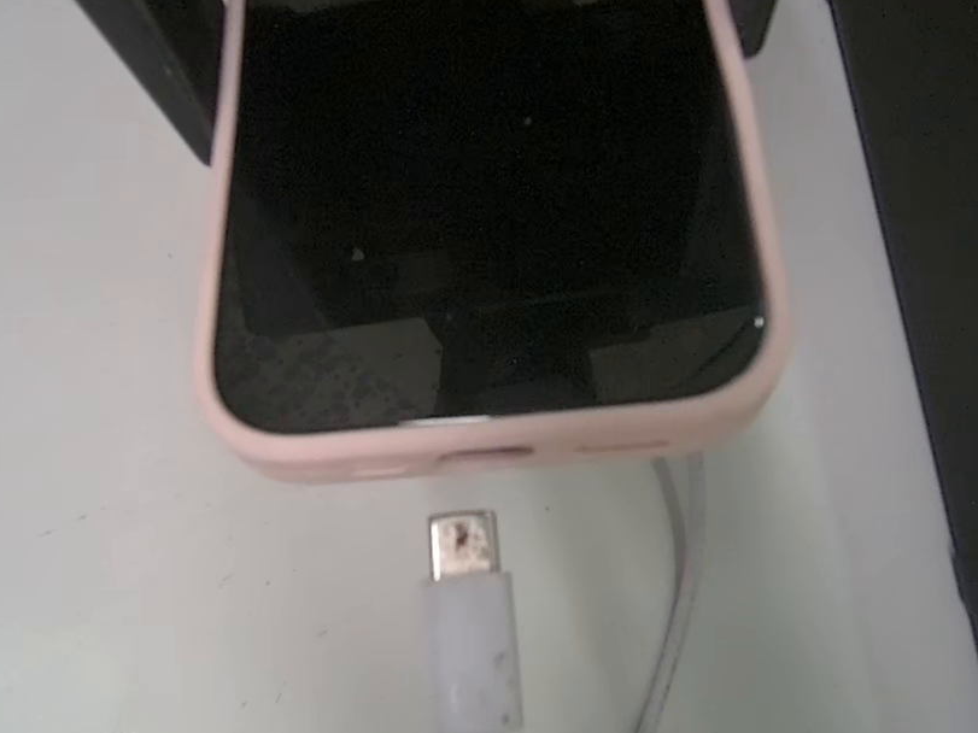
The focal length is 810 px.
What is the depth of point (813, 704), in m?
0.232
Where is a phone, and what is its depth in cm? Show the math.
Location: (487, 138)
Edges: (221, 91), (749, 91)
Apparent span = 749 - 221 = 528 px
Actual span ≈ 6.5 cm
Depth = focal length × actual span / apparent span = 810 × 6.5 / 528 = 10.0 cm
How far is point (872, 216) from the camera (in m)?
0.265
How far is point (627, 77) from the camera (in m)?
0.096
